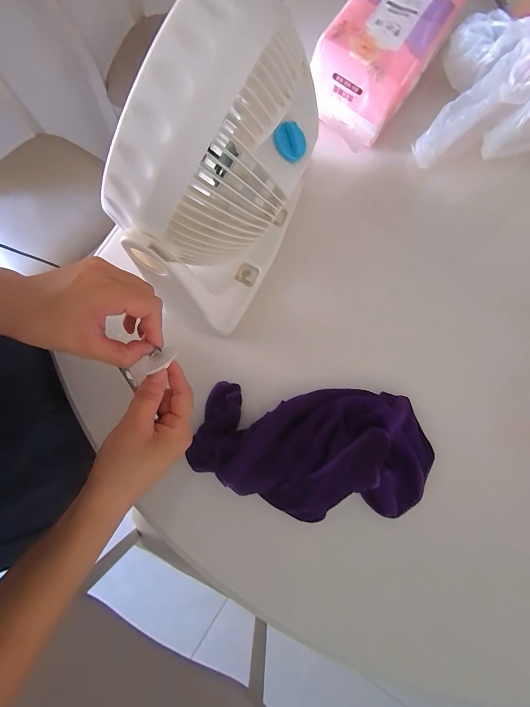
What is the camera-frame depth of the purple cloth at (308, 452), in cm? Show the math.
Opposite edges: (188, 448), (433, 462)
Actual size parallel to the image plane ≈ 28.6 cm
Apparent size = √((433 − 188)² + (462 − 448)²) = 245 px
Focal length ≈ 300 px
Depth = focal length × actual size ÷ apparent size = 300 × 28.6 ÷ 245 = 35.0 cm
